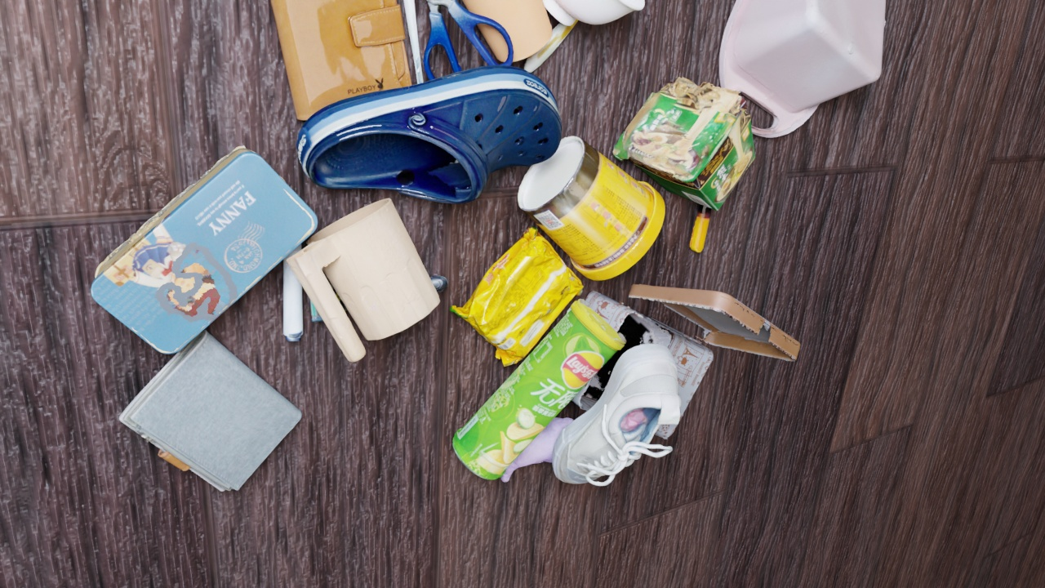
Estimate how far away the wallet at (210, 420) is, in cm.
68.3
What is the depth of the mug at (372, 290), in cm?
66.2
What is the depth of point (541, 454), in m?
0.89
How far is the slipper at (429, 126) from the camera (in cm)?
66.6
